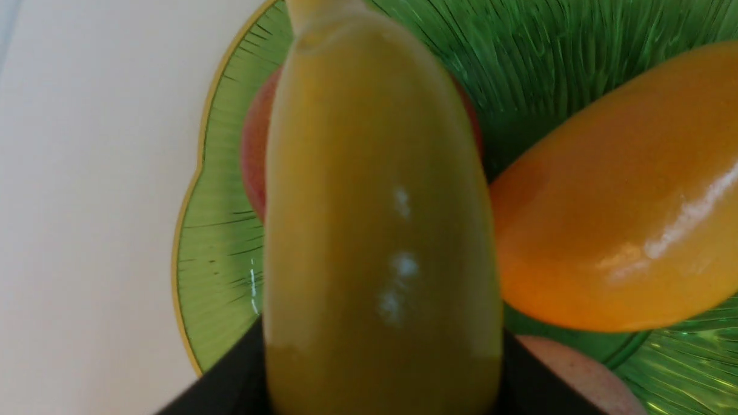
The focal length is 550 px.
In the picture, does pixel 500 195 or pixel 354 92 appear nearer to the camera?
pixel 354 92

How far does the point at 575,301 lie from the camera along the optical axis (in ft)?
0.46

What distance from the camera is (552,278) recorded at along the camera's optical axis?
5.57 inches

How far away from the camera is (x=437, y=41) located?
0.650 feet

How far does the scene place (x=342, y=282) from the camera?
0.07 meters

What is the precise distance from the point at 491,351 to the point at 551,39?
0.449 feet

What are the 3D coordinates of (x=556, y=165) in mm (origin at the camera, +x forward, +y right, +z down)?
(148, 50, -11)

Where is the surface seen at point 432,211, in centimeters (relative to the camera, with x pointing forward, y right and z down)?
(7.7, 0.9, 0.1)

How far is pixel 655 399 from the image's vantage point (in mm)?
178

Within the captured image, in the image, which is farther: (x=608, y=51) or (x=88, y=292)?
(x=88, y=292)

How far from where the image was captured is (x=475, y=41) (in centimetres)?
19.7

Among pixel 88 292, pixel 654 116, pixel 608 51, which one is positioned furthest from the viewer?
pixel 88 292

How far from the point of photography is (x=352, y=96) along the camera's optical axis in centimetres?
7.6

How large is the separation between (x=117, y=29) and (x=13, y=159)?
0.279ft

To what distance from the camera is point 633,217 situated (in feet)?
0.44

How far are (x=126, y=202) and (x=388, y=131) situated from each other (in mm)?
210

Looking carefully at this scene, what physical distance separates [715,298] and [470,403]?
8.5 centimetres

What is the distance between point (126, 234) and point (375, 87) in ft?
0.69

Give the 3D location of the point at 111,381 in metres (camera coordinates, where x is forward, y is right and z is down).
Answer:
(0.247, -0.116, 0.079)

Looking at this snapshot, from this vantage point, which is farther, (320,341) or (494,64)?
(494,64)

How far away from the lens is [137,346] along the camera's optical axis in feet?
0.80

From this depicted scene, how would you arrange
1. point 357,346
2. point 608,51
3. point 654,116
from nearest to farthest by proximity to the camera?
1. point 357,346
2. point 654,116
3. point 608,51

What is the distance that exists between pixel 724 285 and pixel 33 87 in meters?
0.30
